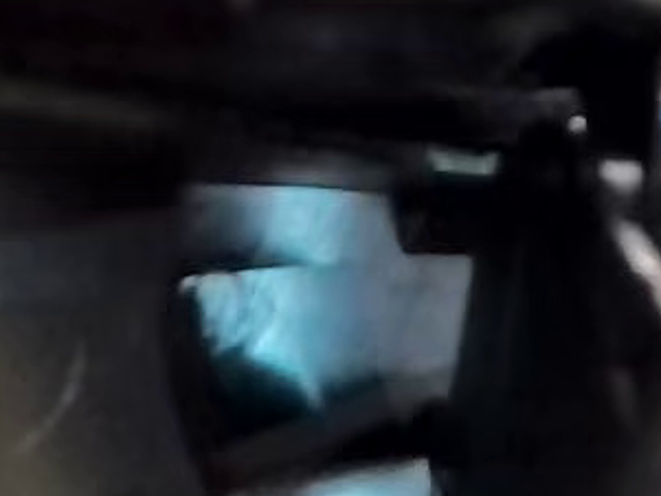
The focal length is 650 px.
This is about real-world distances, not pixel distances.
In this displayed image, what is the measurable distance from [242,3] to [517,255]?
35 mm

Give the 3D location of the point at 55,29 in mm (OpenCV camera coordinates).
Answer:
(-25, -20, 59)

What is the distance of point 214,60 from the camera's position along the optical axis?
0.204ft

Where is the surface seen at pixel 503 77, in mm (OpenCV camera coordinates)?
(17, -16, 63)

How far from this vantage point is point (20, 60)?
6.3cm

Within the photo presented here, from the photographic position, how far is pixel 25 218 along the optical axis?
0.086m

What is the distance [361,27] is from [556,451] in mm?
41

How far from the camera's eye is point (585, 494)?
0.186 feet

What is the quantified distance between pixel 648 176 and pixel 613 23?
0.013 metres

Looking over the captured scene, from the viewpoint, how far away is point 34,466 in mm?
89

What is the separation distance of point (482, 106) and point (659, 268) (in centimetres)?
2.7

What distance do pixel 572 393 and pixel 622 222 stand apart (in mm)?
16

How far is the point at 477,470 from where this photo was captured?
0.072 metres

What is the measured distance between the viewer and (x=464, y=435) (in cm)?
7.5

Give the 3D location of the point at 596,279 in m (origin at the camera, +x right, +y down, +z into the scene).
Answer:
(0.022, 0.003, 0.053)

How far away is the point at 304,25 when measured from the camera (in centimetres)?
5.7

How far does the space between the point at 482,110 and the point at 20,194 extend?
0.193ft

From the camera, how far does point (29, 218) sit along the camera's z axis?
86 millimetres
